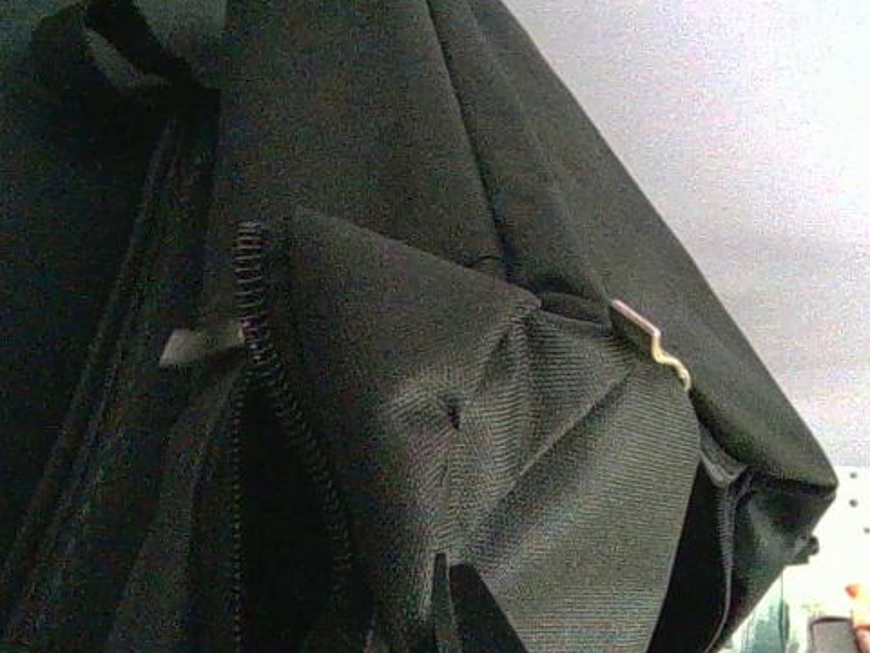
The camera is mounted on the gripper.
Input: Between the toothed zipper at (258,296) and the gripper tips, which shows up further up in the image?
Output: the toothed zipper at (258,296)
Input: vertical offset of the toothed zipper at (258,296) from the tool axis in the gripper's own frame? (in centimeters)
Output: up: 3.1 cm
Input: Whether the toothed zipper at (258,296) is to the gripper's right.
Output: no
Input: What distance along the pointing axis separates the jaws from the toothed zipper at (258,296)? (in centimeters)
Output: 3.4 cm
